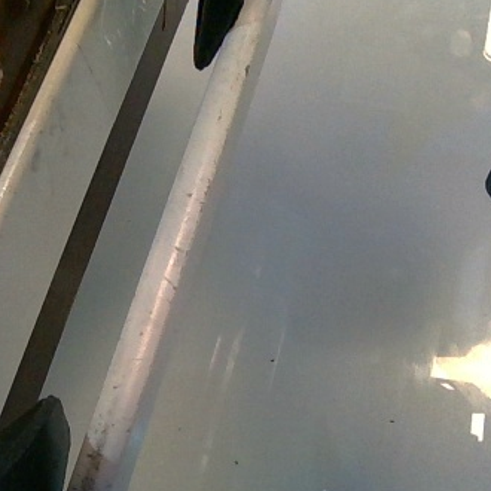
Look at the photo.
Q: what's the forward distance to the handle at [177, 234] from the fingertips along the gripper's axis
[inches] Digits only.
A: 0.7
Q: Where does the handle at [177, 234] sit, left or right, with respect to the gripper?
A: left
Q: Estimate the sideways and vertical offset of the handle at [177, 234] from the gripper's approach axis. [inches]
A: left: 0.9, then up: 1.0
